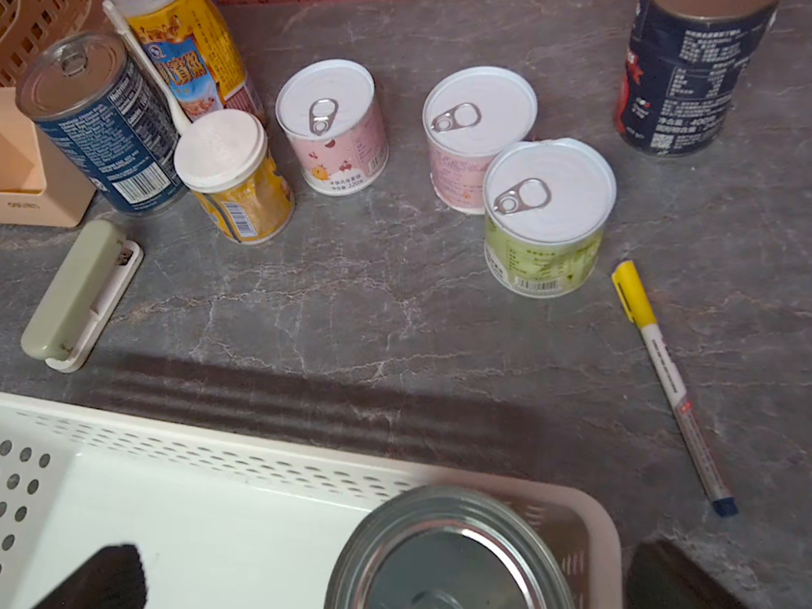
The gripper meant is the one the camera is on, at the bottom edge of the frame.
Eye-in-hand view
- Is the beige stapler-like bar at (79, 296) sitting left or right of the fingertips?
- Left.
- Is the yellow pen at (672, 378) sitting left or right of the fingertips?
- Right.
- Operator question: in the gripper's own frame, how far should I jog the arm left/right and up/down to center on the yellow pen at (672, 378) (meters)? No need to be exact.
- 0.17 meters right, 0.09 meters down.
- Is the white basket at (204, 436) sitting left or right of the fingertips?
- Left.
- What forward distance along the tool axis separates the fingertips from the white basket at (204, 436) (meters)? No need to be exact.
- 0.14 meters.
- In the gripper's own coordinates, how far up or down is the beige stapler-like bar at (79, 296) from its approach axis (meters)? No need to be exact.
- 0.09 meters down.
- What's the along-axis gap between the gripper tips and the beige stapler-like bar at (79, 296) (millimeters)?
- 268 millimeters.
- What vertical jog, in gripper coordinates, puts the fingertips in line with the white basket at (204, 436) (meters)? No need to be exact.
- 0.09 meters down.
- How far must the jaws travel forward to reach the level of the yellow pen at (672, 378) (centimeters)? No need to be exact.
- 18 centimeters.
